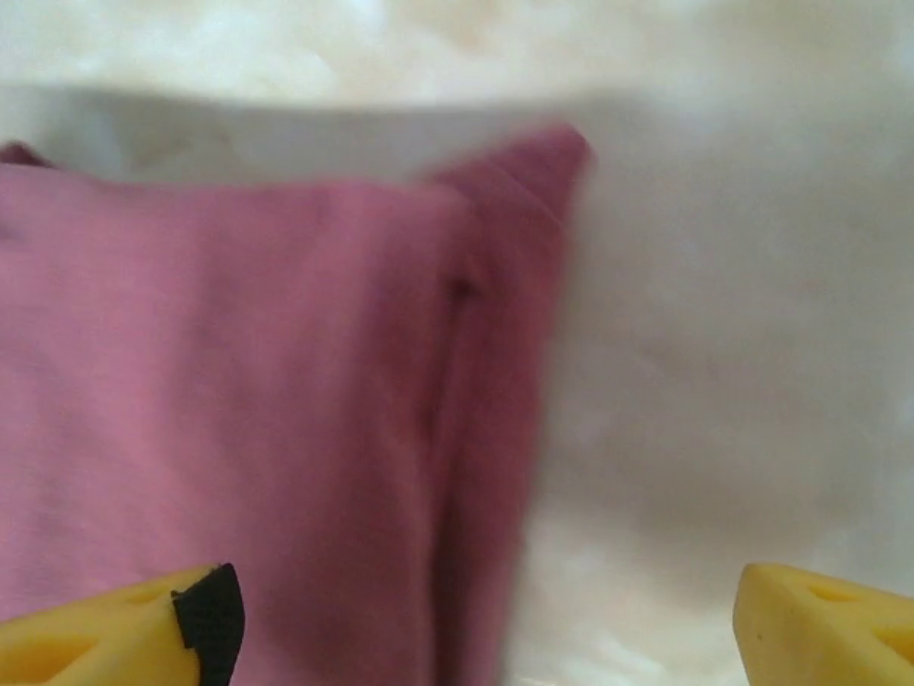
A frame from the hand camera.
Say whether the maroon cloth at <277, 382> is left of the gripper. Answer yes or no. Yes.
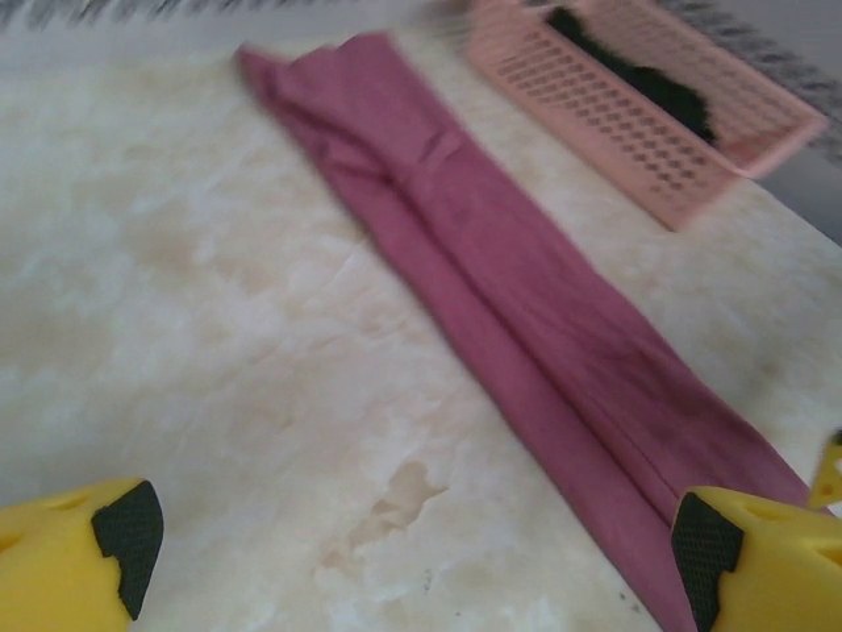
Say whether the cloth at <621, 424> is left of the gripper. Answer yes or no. No.
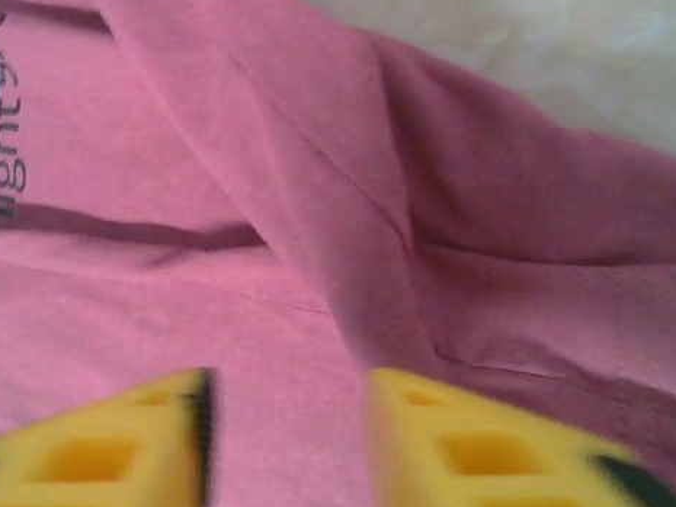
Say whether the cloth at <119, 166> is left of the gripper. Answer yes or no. Yes.
